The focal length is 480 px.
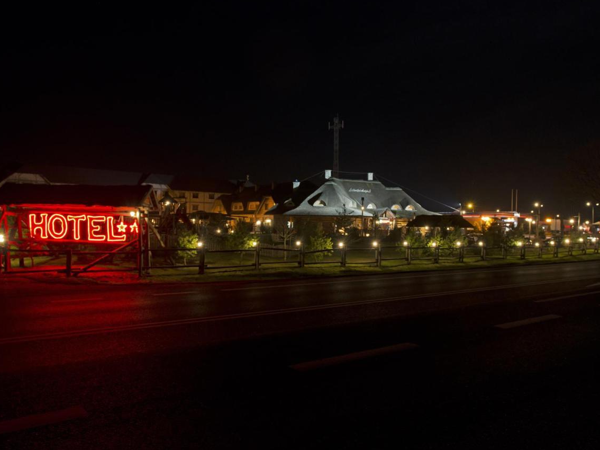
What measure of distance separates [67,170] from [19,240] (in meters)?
62.9

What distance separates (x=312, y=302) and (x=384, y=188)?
2459 inches

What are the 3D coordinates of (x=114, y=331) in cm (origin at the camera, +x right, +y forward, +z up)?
(-338, 875, -194)

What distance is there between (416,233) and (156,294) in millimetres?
26329

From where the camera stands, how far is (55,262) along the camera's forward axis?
77.0 ft

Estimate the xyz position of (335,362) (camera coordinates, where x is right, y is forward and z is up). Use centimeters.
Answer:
(51, 700, -199)

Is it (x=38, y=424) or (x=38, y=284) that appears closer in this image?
(x=38, y=424)

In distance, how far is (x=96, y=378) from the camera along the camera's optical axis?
6.09 m

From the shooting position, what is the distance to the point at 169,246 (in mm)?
25499

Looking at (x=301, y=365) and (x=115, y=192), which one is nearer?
(x=301, y=365)

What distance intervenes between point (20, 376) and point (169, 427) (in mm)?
2677

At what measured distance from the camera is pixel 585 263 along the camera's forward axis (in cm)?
3236

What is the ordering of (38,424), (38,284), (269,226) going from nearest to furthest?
(38,424) < (38,284) < (269,226)

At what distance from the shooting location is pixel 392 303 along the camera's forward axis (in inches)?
513

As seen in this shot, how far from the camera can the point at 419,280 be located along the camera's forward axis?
19729 mm

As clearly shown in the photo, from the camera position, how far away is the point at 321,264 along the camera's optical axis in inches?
973

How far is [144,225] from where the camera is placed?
19.9 metres

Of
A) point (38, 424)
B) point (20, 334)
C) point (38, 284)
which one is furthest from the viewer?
point (38, 284)

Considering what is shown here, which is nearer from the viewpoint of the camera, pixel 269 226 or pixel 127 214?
pixel 127 214

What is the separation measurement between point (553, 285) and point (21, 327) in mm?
17053

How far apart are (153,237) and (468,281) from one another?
1565 cm

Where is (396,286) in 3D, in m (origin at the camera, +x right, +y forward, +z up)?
(3.40, 17.15, -2.18)

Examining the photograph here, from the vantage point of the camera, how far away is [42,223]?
1930cm
